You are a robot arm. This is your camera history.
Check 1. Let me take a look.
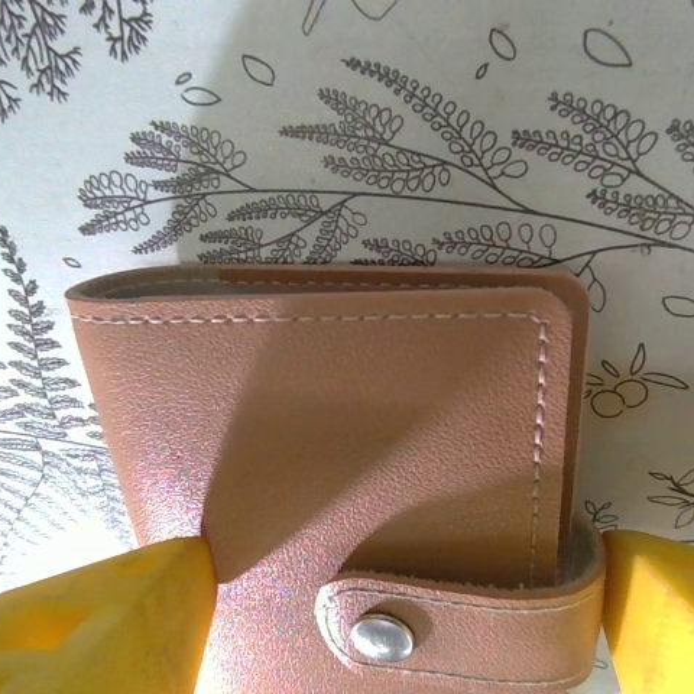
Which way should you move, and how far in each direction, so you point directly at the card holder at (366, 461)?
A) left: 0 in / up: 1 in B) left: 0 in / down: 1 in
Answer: A)
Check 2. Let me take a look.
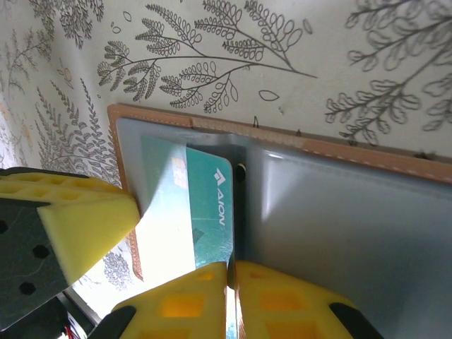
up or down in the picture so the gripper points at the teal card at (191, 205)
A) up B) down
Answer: A)
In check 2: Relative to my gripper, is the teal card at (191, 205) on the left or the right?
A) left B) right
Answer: A)
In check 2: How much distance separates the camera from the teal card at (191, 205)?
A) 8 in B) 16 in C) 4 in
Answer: C)
